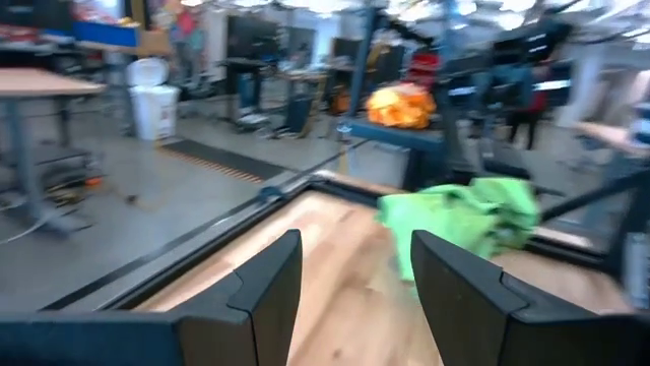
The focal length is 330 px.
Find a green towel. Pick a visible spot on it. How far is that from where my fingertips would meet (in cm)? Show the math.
Where the fingertips would meet: pixel (358, 243), depth ≈ 11.0 cm
Green towel: pixel (481, 215), depth ≈ 52.6 cm
Ahead = object depth − fingertip depth = 52.6 − 11.0 = 41.6 cm
Right of the fingertips ≈ 23.7 cm
Down from the fingertips ≈ 2.7 cm
Distance = √(ahead² + right² + down²) = √(41.6² + 23.7² + 2.7²) = 48.0 cm
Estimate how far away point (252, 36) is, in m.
4.452
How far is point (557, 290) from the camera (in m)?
0.635
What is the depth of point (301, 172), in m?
3.571
